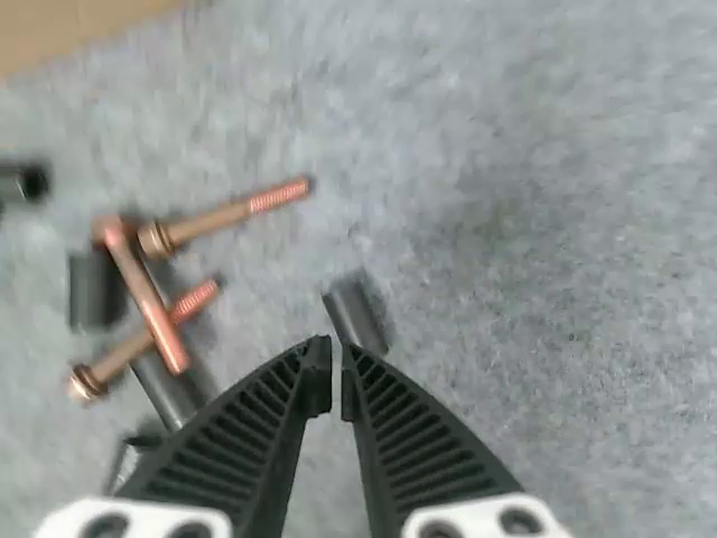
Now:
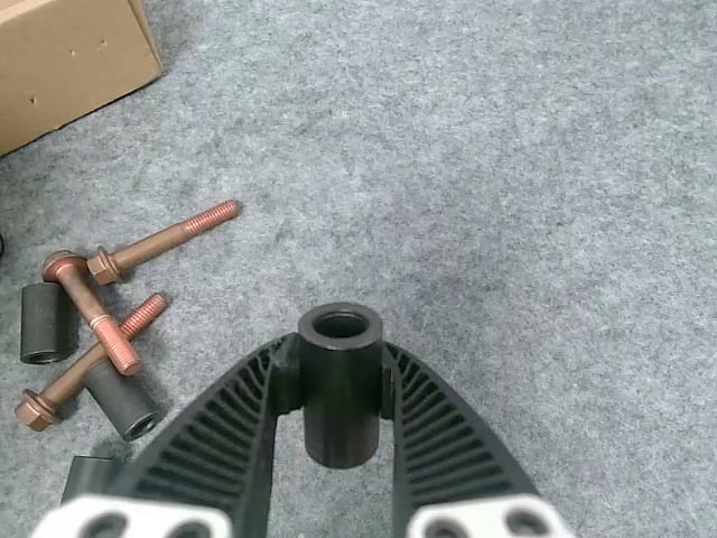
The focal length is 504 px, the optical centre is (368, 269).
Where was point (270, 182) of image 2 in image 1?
[351, 157]
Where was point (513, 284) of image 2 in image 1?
[601, 337]
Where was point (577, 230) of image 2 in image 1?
[691, 286]
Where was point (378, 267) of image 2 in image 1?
[456, 288]
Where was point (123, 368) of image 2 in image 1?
[174, 371]
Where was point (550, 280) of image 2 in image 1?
[643, 341]
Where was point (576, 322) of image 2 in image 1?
[657, 393]
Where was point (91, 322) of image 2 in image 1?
[140, 305]
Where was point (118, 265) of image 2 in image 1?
[172, 242]
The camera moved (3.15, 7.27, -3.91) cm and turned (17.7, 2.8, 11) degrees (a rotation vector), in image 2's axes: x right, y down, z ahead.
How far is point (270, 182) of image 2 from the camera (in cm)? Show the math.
Match in image 1: (351, 157)
Lens distortion: small
With the camera's turn undone = (351, 157) rotated by (-17.7, -2.8, -11) degrees = (321, 321)
Shift in y = 321 - 182 = 139 px
Pixels from centre = 321 - 269 = 52 px
Depth = (focal length · move down - pixels from centre · move ahead) / shift = (504 · 7.27 - 52 · (-3.91)) / 139 = (3664.08 - (-203.32)) / 139 = 3867.4 / 139 = 27.8 cm
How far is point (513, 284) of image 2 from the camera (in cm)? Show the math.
Match in image 1: (601, 337)
Lens distortion: small
With the camera's turn undone = (601, 337) rotated by (-17.7, -2.8, -11) degrees = (613, 455)
Shift in y = 455 - 284 = 171 px
Pixels from centre = 455 - 269 = 186 px
Depth = (focal length · move down - pixels from centre · move ahead) / shift = (504 · 7.27 - 186 · (-3.91)) / 171 = (3664.08 - (-727.26)) / 171 = 4391.34 / 171 = 25.7 cm
